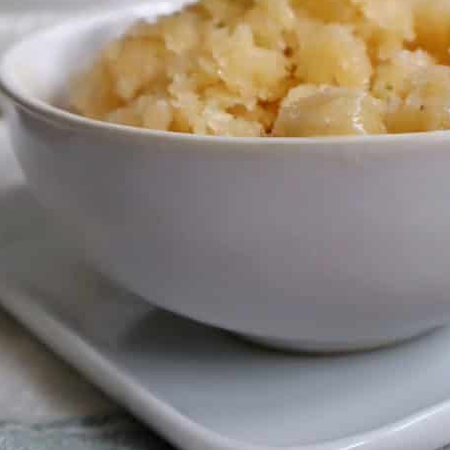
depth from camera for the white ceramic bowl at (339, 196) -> Around 40.5cm
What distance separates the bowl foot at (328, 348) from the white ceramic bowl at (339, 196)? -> Around 5.1cm
